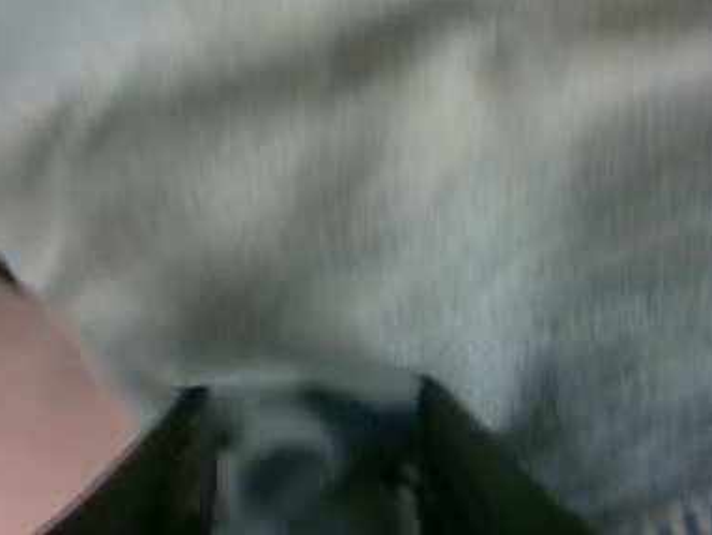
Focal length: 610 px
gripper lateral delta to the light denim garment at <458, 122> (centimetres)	right 4.3
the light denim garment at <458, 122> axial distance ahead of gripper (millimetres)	109
